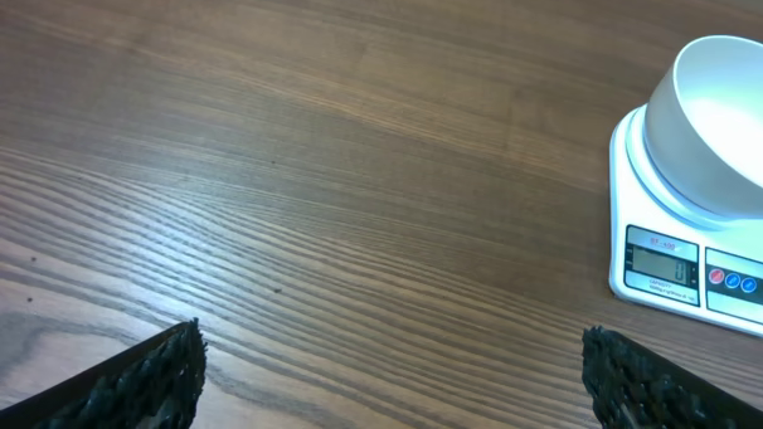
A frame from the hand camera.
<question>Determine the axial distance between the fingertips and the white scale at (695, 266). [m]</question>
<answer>0.213 m</answer>
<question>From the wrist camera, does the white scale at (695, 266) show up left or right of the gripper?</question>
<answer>right</answer>
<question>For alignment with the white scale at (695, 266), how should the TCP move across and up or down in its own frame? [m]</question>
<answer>right by 0.246 m, then down by 0.126 m</answer>
